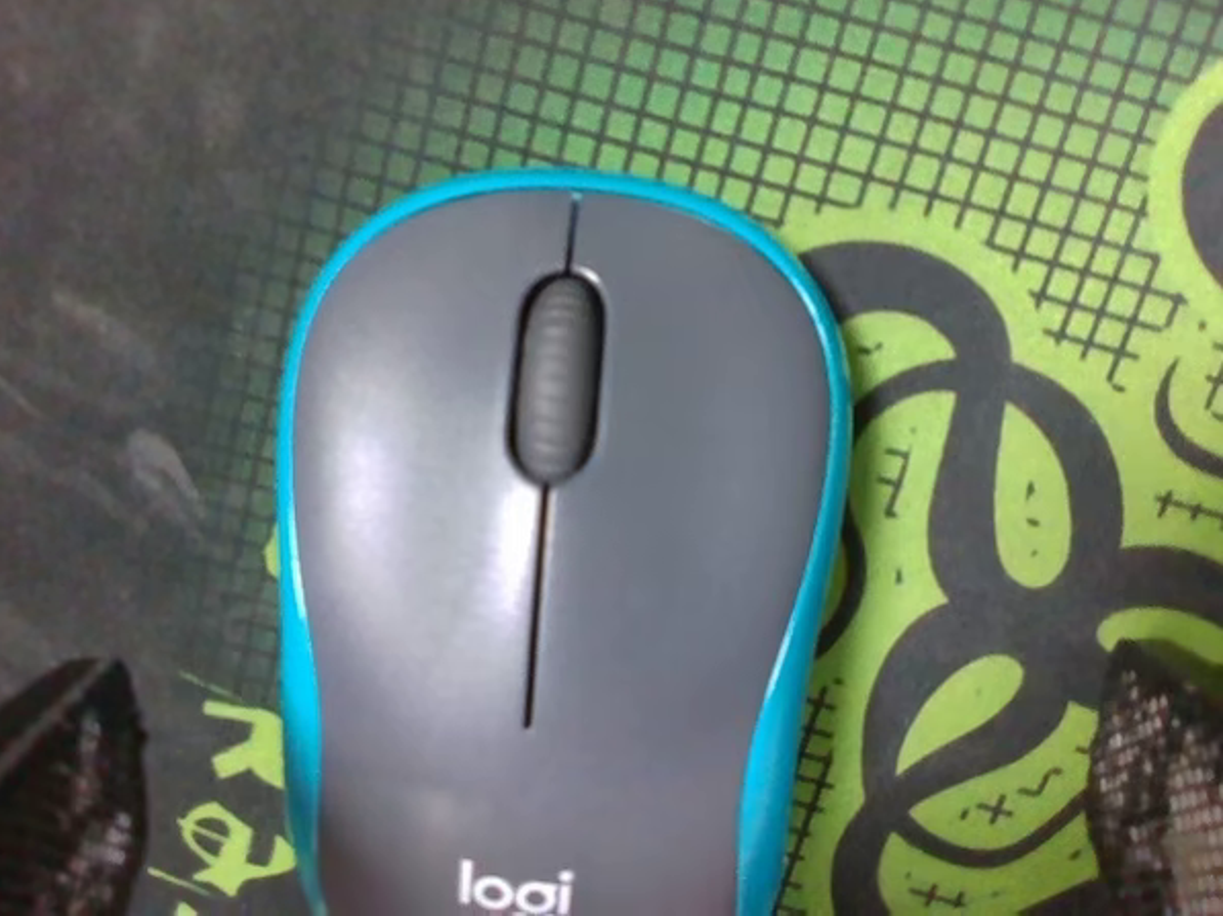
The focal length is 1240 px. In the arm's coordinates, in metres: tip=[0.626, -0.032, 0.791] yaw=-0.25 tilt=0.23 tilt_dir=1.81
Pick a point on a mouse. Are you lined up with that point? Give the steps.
Mouse: pixel (564, 408)
Where the gripper would land: (597, 736)
Offset right in the picture ≈ -0.003 m
Offset up in the picture ≈ 0.032 m
Picture right, in the arm's axes = (cos(yaw), sin(yaw)) = (cos(-0.25), sin(-0.25)) = (0.969, -0.247)
Picture up, in the arm's axes = (-sin(yaw), cos(yaw)) = (0.247, 0.969)
Move = offset right · picture right + offset up · picture up = -0.003 · (0.969, -0.247) + 0.032 · (0.247, 0.969) = (0.005, 0.032) m
New position = tip + move = (0.626, -0.032) + (0.005, 0.032) = (0.631, 0.000) m
Length of the move = √(0.005² + 0.032²) = 0.032 m
Lined up (within 0.02 m)? 0.032 ≥ 0.02, so no
